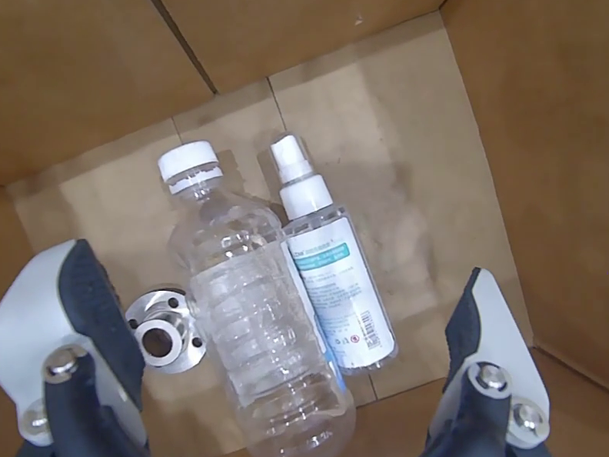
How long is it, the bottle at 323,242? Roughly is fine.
136 mm.
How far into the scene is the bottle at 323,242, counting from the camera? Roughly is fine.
196 mm.
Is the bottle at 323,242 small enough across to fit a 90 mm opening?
Yes.
